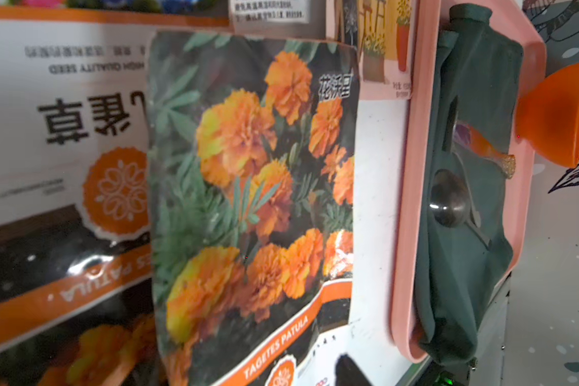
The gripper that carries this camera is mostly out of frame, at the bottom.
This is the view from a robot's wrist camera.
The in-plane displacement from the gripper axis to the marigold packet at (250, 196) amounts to 0.1 centimeters to the right and 3.3 centimeters up.
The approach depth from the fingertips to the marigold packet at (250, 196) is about 3.4 centimeters.
